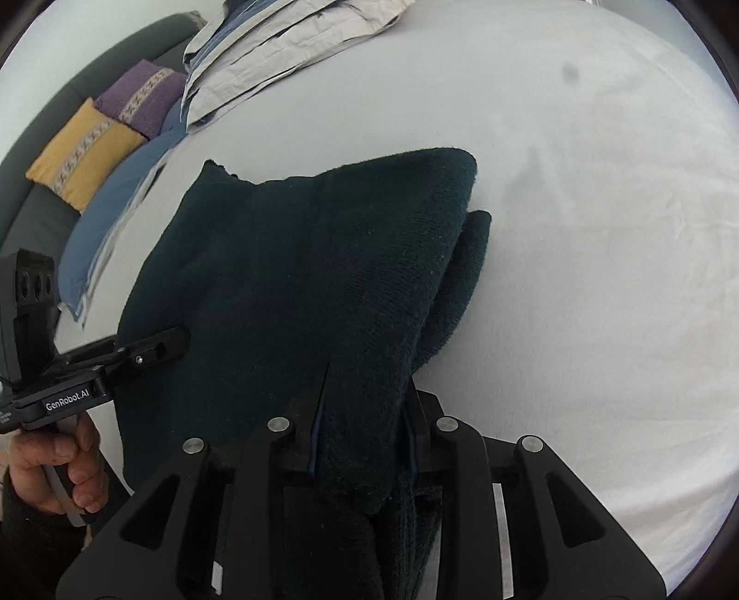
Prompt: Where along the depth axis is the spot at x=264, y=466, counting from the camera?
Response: 6.0 cm.

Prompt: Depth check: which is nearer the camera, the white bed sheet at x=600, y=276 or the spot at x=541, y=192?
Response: The white bed sheet at x=600, y=276.

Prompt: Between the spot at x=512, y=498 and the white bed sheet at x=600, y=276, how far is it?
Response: 14.6 cm.

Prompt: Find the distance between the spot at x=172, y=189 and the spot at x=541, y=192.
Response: 69.6 cm.

